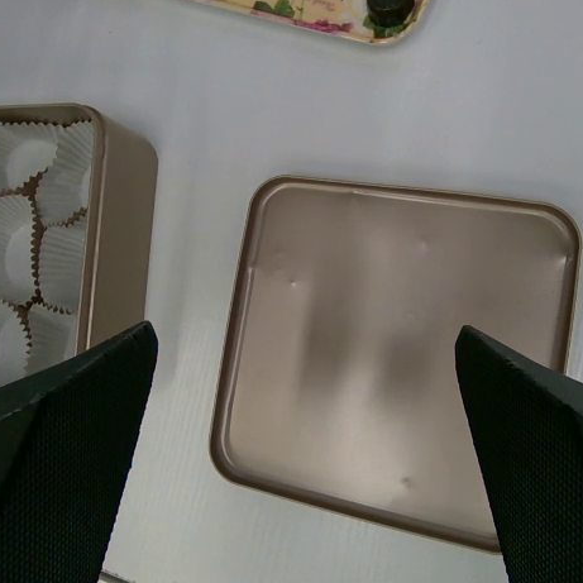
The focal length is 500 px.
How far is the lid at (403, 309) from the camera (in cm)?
28.3
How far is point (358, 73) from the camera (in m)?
0.300
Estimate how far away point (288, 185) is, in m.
0.303
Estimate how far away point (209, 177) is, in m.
0.319
